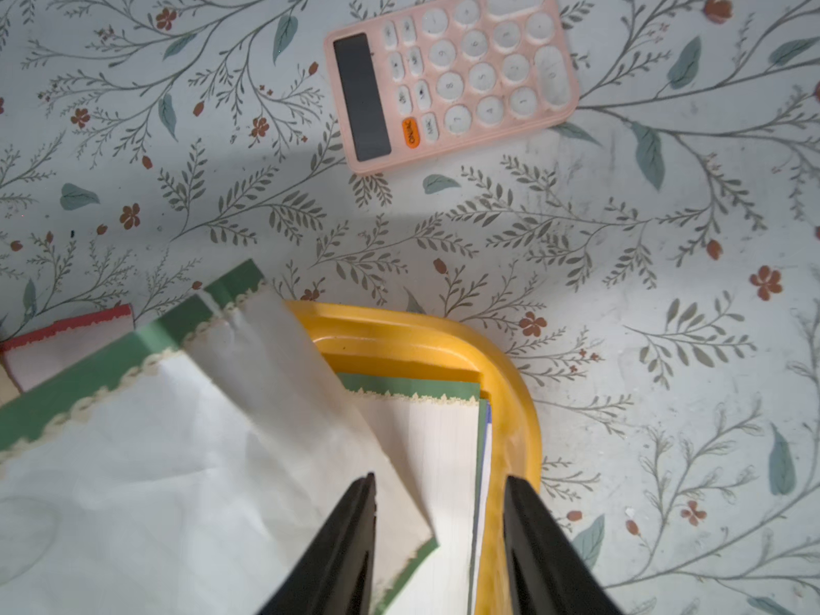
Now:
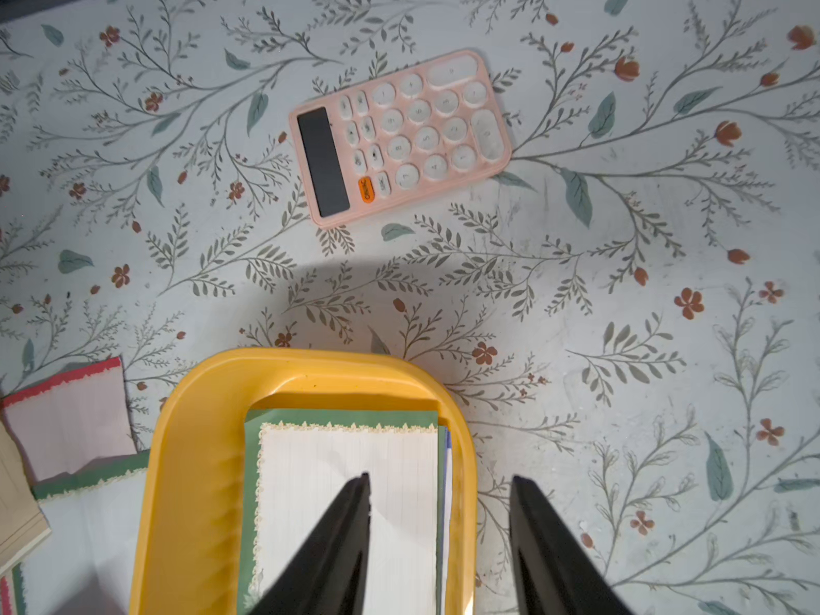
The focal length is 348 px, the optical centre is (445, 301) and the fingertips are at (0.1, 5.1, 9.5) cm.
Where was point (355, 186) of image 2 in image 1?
[398, 128]
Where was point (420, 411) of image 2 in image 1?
[460, 382]
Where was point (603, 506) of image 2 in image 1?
[652, 493]
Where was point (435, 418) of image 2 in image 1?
[477, 390]
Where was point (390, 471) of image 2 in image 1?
[426, 444]
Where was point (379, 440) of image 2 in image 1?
[415, 410]
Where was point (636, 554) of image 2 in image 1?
[685, 545]
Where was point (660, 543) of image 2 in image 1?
[711, 535]
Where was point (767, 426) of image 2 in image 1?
out of view
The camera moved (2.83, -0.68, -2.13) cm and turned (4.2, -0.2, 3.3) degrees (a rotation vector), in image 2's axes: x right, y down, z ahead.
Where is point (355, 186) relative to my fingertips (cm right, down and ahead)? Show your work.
Same point in image 1: (398, 128)
Lens distortion: small
With the camera's turn undone = (398, 128) rotated by (-4.2, 0.2, -3.3) degrees = (392, 162)
Parallax in x = 392 - 355 = 37 px
Pixels from centre = 392 - 445 = -53 px
Depth = (focal length * move right - pixels from centre * move ahead) / parallax = (348 * 2.83 - (-53) * (-2.13)) / 37 = (984.84 - 112.89) / 37 = 871.95 / 37 = 23.6 cm
Right of the camera ~ -6.1 cm
Down from the camera ~ -7.2 cm
Offset = (right, down, depth) - fingertips = (-6.1, -7.2, 23.6) - (0.1, 5.1, 9.5) = (-6.2, -12.3, 14.1) cm
Between the fingers? no
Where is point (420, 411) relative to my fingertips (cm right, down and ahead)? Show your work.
Same point in image 1: (460, 382)
Lens distortion: small
With the camera's turn undone = (460, 382) rotated by (-4.2, 0.2, -3.3) degrees = (467, 408)
Parallax in x = 467 - 420 = 47 px
Pixels from centre = 467 - 445 = 22 px
Depth = (focal length * move right - pixels from centre * move ahead) / parallax = (348 * 2.83 - 22 * (-2.13)) / 47 = (984.84 - (-46.86)) / 47 = 1031.7 / 47 = 22.0 cm
Right of the camera ~ -1.6 cm
Down from the camera ~ 6.5 cm
Offset = (right, down, depth) - fingertips = (-1.6, 6.5, 22.0) - (0.1, 5.1, 9.5) = (-1.7, 1.4, 12.5) cm
Between the fingers? no
